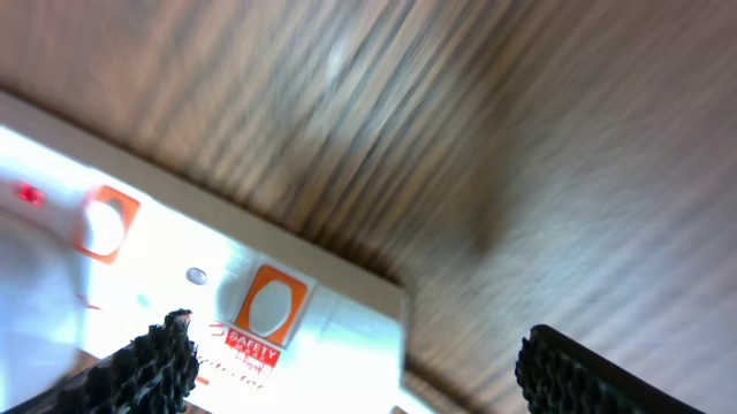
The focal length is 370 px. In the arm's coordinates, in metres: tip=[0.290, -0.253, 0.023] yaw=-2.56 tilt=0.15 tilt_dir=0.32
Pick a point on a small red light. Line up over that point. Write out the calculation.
Small red light: pixel (29, 193)
Spot straight below the gripper: (371, 308)
Error right in the picture ≈ -0.099 m
Error up in the picture ≈ 0.031 m
Picture right, in the arm's axes = (cos(yaw), sin(yaw)) = (cos(-2.56), sin(-2.56)) = (-0.836, -0.549)
Picture up, in the arm's axes = (-sin(yaw), cos(yaw)) = (0.549, -0.836)
Move = error right × picture right + error up × picture up = -0.099 × (-0.836, -0.549) + 0.031 × (0.549, -0.836) = (0.100, 0.028) m
Goal = tip + move = (0.290, -0.253) + (0.100, 0.028) = (0.390, -0.225) m
Length of the move = √(0.100² + 0.028²) = 0.104 m
Lined up before moving (within 0.02 m)? 0.104 ≥ 0.02, so no
